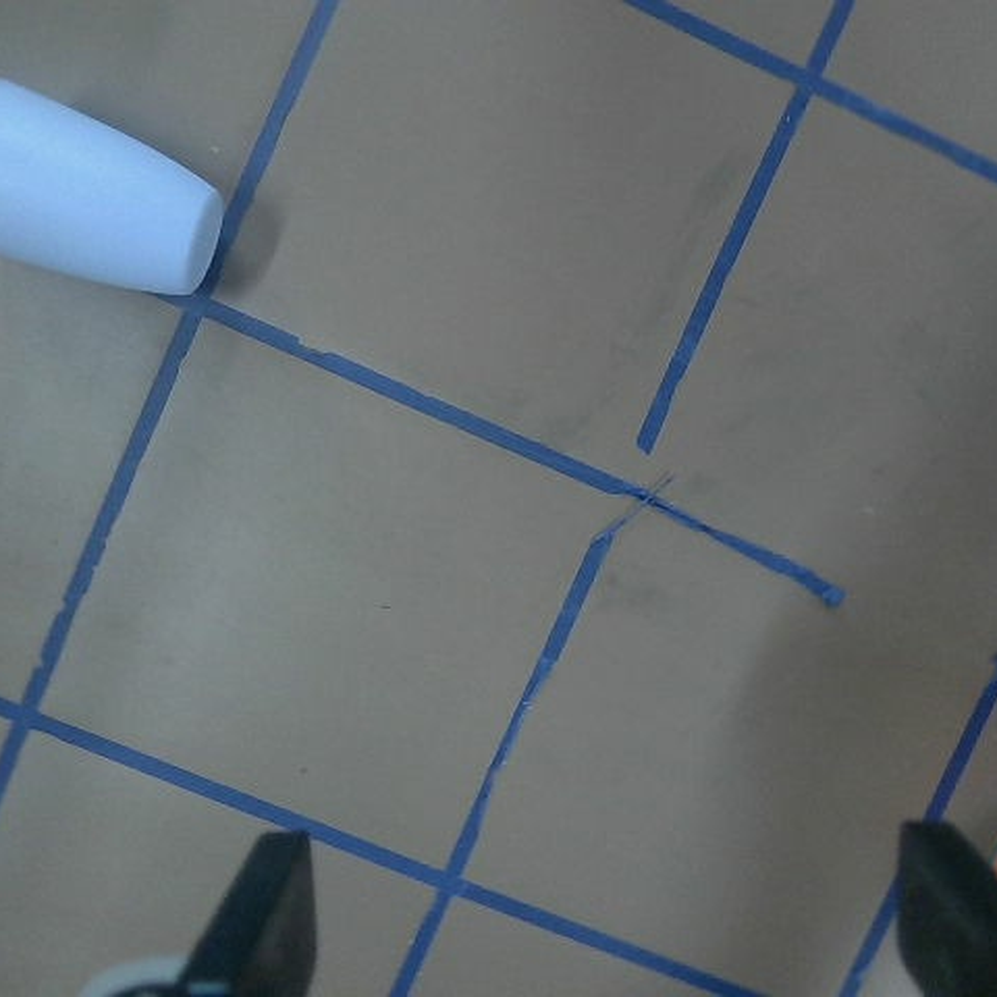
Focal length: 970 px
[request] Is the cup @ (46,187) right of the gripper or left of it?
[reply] Left
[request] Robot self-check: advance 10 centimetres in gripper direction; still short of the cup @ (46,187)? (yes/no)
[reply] Yes
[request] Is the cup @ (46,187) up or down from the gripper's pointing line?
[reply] Up
